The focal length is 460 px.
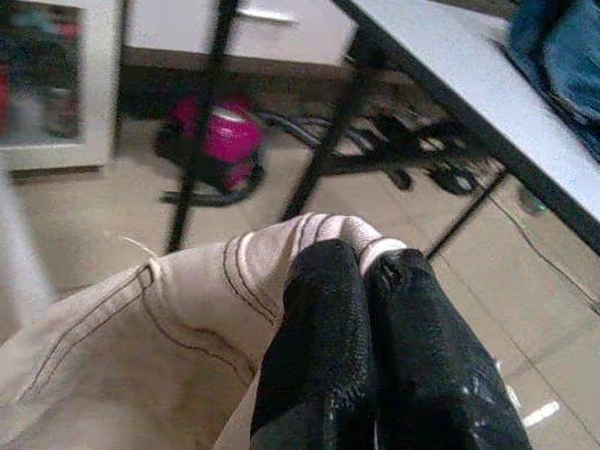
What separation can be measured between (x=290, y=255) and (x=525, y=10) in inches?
23.28

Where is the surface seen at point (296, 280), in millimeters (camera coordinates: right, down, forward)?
(-1, 9, 79)

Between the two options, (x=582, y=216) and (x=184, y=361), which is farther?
(x=582, y=216)

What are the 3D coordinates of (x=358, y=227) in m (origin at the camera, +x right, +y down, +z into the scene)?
(0.013, 0.001, 0.104)

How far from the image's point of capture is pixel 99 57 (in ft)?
2.949

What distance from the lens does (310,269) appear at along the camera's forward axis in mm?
78

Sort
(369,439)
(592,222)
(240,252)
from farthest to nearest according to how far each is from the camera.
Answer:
(592,222) > (240,252) > (369,439)

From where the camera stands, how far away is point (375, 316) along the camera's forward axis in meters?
0.074

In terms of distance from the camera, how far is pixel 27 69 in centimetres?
90.3

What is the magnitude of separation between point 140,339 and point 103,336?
0.013 m

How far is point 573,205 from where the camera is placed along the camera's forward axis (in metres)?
0.337

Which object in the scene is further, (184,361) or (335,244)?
(184,361)

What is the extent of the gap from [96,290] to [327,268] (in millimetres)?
101

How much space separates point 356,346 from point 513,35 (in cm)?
62.4

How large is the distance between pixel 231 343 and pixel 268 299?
23 millimetres

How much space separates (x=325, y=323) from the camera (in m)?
0.065

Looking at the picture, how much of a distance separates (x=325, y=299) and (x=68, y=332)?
11.5 cm

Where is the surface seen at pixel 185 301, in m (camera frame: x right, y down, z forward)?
(-0.032, 0.021, 0.130)

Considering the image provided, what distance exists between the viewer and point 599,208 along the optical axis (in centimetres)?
33.9

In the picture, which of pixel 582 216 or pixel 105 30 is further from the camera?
pixel 105 30

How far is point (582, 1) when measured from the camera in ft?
1.679

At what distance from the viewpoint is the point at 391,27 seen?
1.530ft

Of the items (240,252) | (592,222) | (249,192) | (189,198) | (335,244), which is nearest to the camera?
(335,244)
